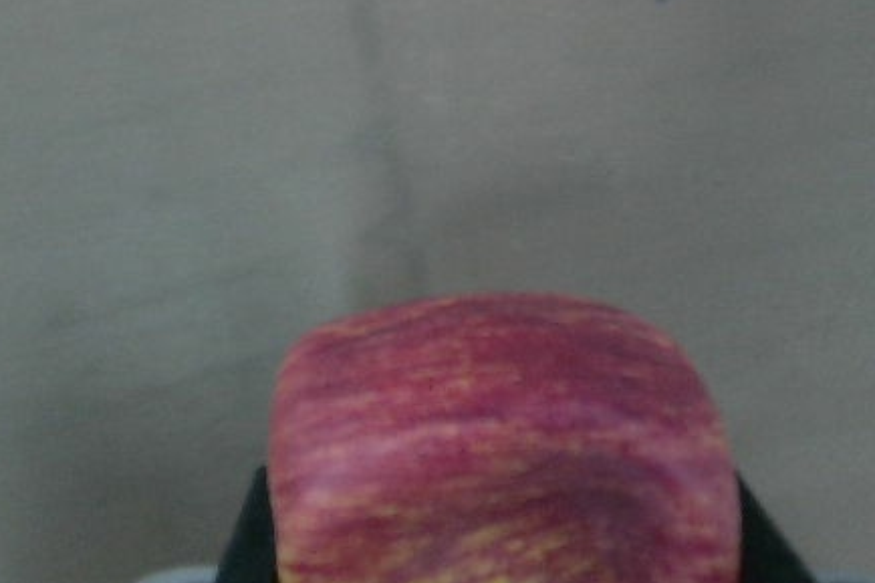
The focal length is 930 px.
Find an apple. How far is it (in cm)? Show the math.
Pixel: (503, 481)
Edges: (271, 494), (736, 494)
Size in the image = 736 - 271 = 465 px
Physical size: about 6.3 cm
Depth = focal length * physical size / size in the image = 930 * 6.3 / 465 = 12.6 cm
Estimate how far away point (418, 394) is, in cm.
12.6
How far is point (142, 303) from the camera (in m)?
0.18
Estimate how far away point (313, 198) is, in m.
0.18
